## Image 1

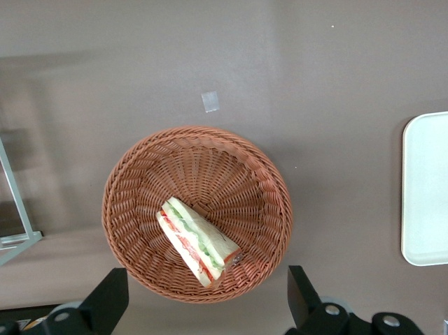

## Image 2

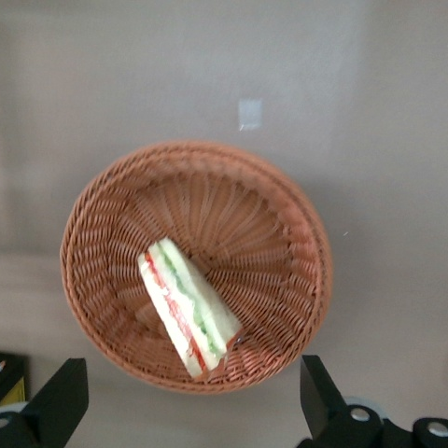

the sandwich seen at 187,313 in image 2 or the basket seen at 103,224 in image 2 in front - the sandwich
